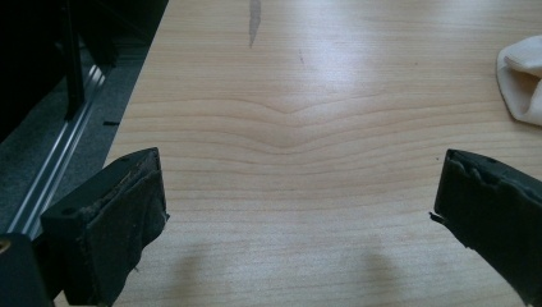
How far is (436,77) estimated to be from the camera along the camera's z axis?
0.593 feet

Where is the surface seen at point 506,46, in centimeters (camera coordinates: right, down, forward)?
(17.4, -7.9, 20.3)

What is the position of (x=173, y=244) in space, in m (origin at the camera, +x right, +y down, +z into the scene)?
(-0.040, 0.037, 0.112)

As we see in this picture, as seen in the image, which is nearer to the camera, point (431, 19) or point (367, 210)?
point (367, 210)

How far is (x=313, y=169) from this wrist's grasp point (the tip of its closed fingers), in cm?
2.4

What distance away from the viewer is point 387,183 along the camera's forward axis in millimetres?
131

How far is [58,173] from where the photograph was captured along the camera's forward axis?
3.002 feet

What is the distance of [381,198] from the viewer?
0.414ft

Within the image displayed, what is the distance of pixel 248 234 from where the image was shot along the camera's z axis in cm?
11.5

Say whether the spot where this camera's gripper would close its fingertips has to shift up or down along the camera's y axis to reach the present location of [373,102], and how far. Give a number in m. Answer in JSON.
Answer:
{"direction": "up", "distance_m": 0.038}

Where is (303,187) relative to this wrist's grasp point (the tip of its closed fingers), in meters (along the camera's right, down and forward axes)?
(0.005, 0.008, 0.016)

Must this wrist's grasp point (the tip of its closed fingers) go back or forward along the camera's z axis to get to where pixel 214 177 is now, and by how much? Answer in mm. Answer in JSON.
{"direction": "forward", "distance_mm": 18}

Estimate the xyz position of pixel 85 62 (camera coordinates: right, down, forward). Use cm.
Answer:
(-84.9, -41.8, 125.5)

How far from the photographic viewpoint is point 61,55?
106.8 cm

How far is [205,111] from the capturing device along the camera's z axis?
15.7 cm

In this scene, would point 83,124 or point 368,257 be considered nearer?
point 368,257

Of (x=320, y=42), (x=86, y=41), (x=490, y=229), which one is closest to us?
(x=490, y=229)

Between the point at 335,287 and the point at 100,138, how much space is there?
44.22 inches

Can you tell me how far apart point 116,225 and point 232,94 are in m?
0.116

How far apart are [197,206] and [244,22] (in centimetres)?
15.9

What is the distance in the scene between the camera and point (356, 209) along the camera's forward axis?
4.83 inches

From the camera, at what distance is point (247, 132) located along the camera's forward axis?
0.488ft

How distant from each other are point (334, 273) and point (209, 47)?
164 mm

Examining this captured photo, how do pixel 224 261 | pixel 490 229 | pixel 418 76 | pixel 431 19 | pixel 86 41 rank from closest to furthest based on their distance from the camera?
pixel 490 229
pixel 224 261
pixel 418 76
pixel 431 19
pixel 86 41

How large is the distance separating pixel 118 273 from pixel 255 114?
0.353ft

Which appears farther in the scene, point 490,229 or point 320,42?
point 320,42

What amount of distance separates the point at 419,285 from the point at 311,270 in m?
0.041
